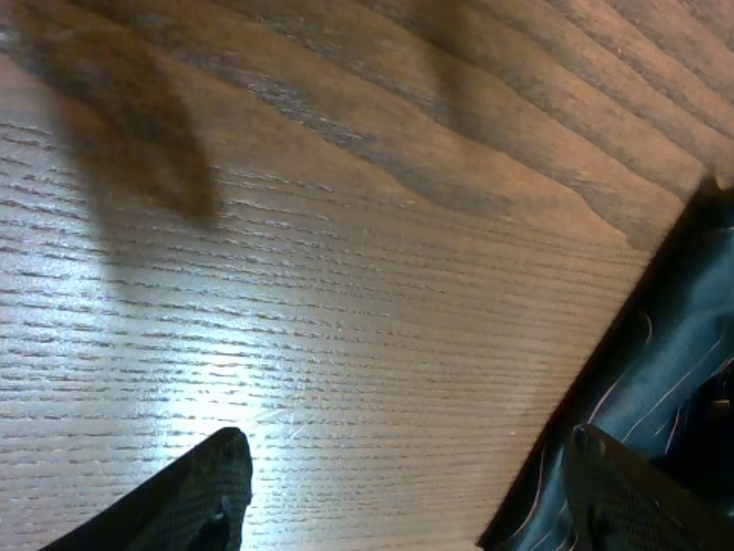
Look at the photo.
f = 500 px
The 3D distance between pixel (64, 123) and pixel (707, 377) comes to 23.3 cm.
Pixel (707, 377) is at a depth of 19.4 cm.
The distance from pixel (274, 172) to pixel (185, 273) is 3.3 cm.
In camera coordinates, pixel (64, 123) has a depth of 10.5 cm.
